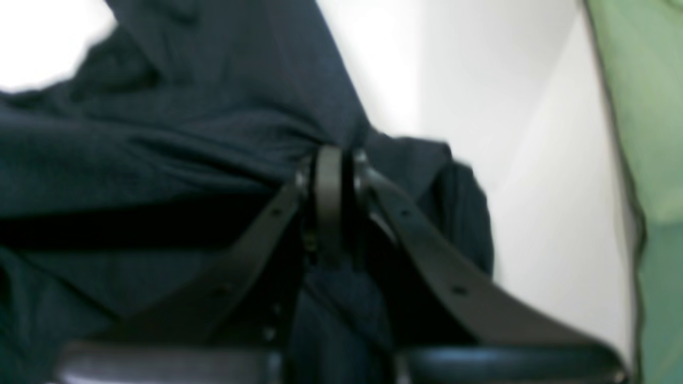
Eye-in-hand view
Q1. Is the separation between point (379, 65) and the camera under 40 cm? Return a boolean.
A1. true

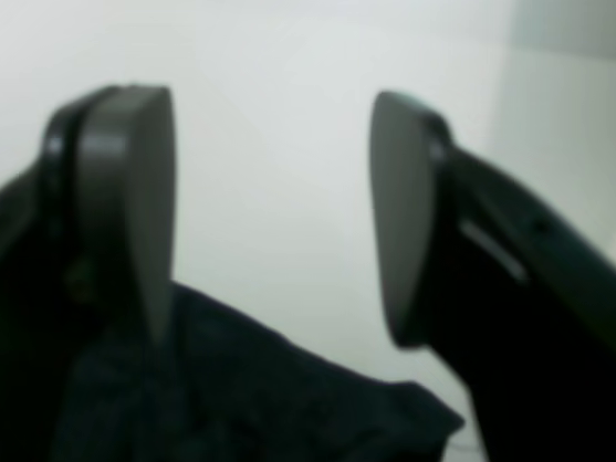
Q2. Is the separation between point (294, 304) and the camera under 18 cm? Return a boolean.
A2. false

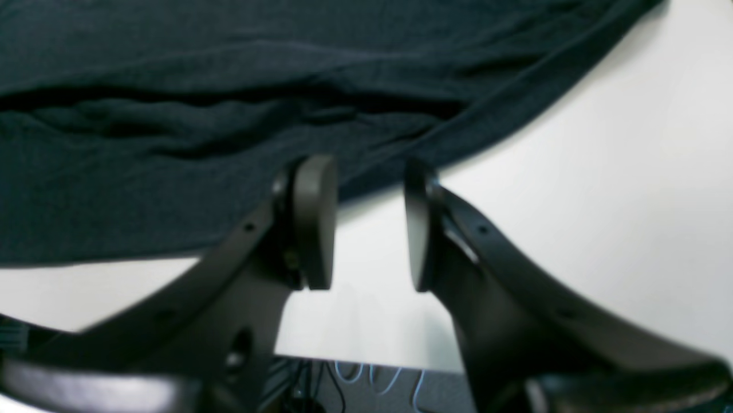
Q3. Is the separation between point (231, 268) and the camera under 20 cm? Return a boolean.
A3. true

